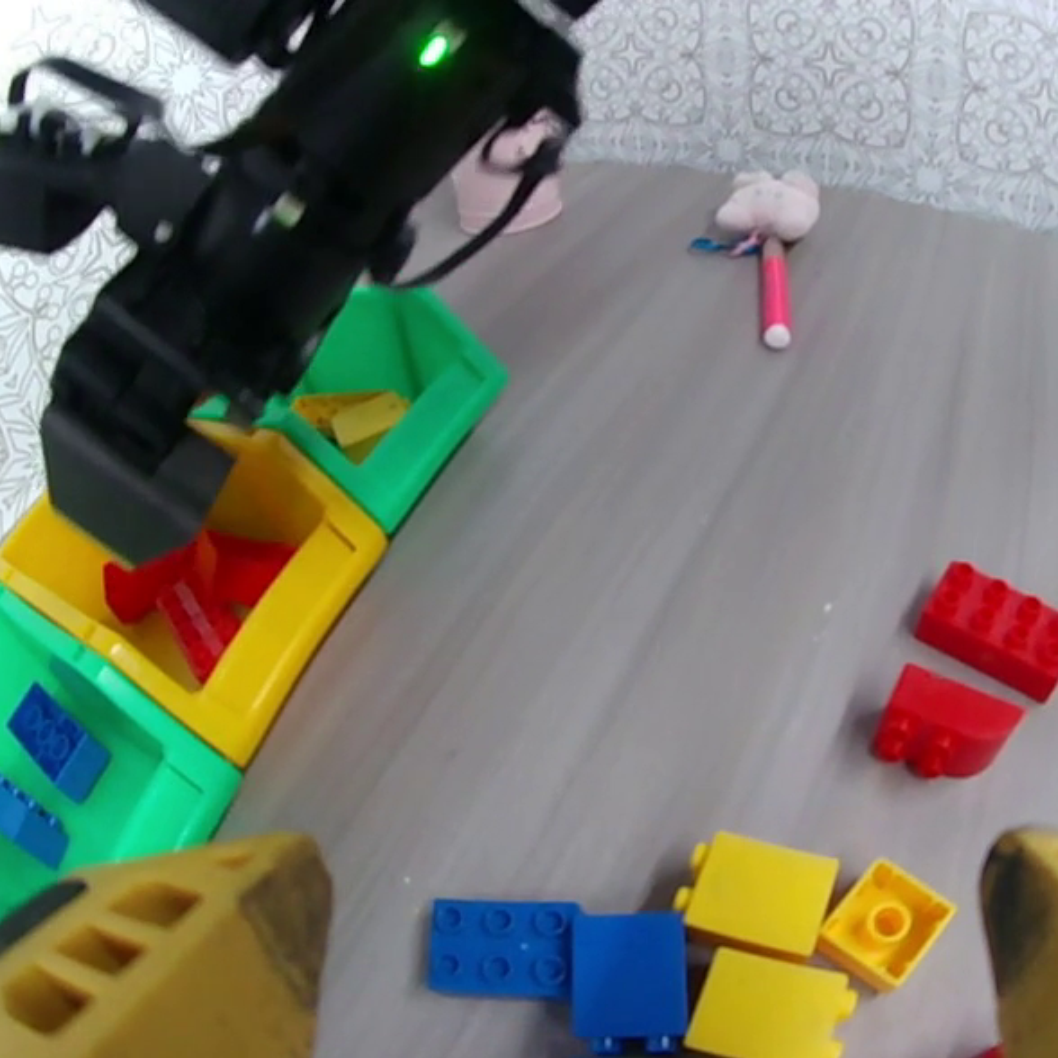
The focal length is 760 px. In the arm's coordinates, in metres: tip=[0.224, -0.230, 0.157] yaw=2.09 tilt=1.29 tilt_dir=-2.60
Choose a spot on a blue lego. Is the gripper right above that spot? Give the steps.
Blue lego: at (627, 959)
Spot straight below the gripper: (683, 1015)
Offset right in the image ~ -0.015 m
Offset up in the image ~ 0.018 m
Image right, in the arm's axes = (cos(yaw), sin(yaw)) = (cos(2.09), sin(2.09)) = (-0.496, 0.868)
Image up, in the arm's axes = (-sin(yaw), cos(yaw)) = (-0.868, -0.496)
Move = offset right * image right + offset up * image up = -0.015 * (-0.496, 0.868) + 0.018 * (-0.868, -0.496) = (-0.008, -0.022) m
Target = tip + move = (0.224, -0.230) + (-0.008, -0.022) = (0.216, -0.252) m
Distance to move = sqrt((-0.008)**2 + (-0.022)**2) = 0.023 m
Lined up (within 0.02 m)? 0.023 >= 0.02, so no
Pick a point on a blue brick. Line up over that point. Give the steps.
Blue brick: at (506, 950)
Spot straight below the gripper: (683, 1015)
Offset right in the image ~ -0.053 m
Offset up in the image ~ 0.024 m
Image right, in the arm's axes = (cos(yaw), sin(yaw)) = (cos(2.09), sin(2.09)) = (-0.496, 0.868)
Image up, in the arm's axes = (-sin(yaw), cos(yaw)) = (-0.868, -0.496)
Move = offset right * image right + offset up * image up = -0.053 * (-0.496, 0.868) + 0.024 * (-0.868, -0.496) = (0.005, -0.058) m
Target = tip + move = (0.224, -0.230) + (0.005, -0.058) = (0.229, -0.288) m
Distance to move = sqrt(0.005**2 + (-0.058)**2) = 0.058 m
Lined up before moving (within 0.02 m)? 0.058 >= 0.02, so no
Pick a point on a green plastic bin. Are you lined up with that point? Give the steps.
Green plastic bin: at (391, 339)
Spot straight below the gripper: (683, 1015)
Offset right in the image ~ -0.142 m
Offset up in the image ~ 0.320 m
Image right, in the arm's axes = (cos(yaw), sin(yaw)) = (cos(2.09), sin(2.09)) = (-0.496, 0.868)
Image up, in the arm's axes = (-sin(yaw), cos(yaw)) = (-0.868, -0.496)
Move = offset right * image right + offset up * image up = -0.142 * (-0.496, 0.868) + 0.320 * (-0.868, -0.496) = (-0.207, -0.282) m
Target = tip + move = (0.224, -0.230) + (-0.207, -0.282) = (0.017, -0.512) m
Distance to move = sqrt((-0.207)**2 + (-0.282)**2) = 0.350 m
Lined up (within 0.02 m)? 0.350 >= 0.02, so no
